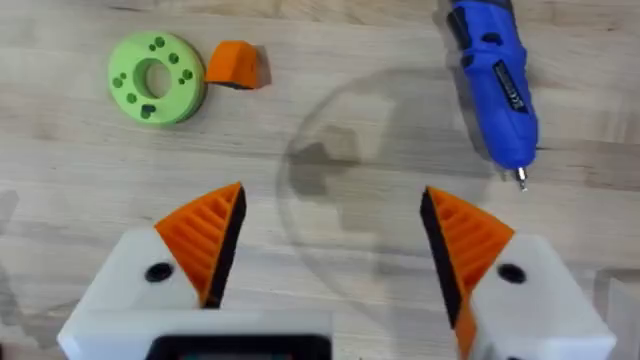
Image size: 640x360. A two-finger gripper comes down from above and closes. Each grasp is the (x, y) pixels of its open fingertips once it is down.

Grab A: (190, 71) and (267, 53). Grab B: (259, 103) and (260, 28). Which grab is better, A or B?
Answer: A

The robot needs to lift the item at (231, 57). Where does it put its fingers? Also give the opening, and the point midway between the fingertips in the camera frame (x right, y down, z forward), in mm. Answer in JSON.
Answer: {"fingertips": [[219, 105], [239, 25]], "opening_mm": 67, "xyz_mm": [-79, -89, 304]}

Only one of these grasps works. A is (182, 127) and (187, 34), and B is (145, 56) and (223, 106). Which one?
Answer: A

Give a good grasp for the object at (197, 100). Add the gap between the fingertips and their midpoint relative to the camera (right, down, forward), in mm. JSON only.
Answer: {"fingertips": [[161, 78], [167, 23]], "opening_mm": 53, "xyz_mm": [-157, -121, 358]}

